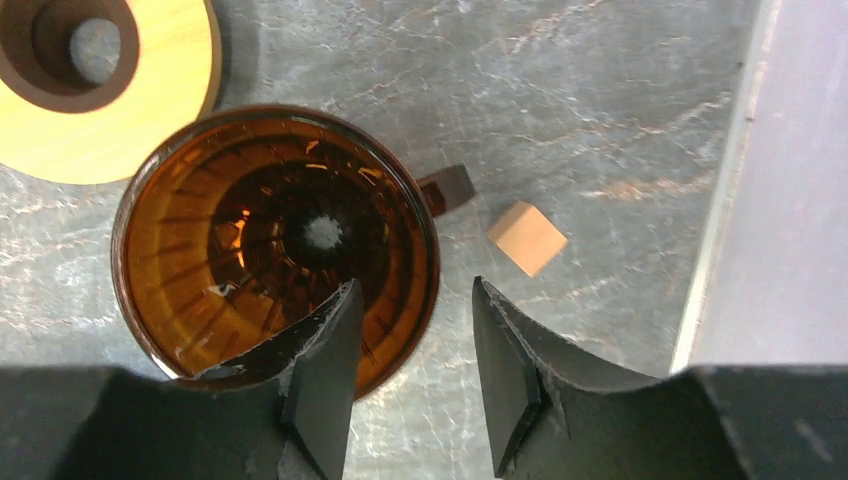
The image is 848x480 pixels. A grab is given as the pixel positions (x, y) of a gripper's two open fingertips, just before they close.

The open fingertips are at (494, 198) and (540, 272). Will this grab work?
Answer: Yes

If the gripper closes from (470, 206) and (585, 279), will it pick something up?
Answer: No

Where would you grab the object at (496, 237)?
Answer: [[515, 154], [518, 310]]

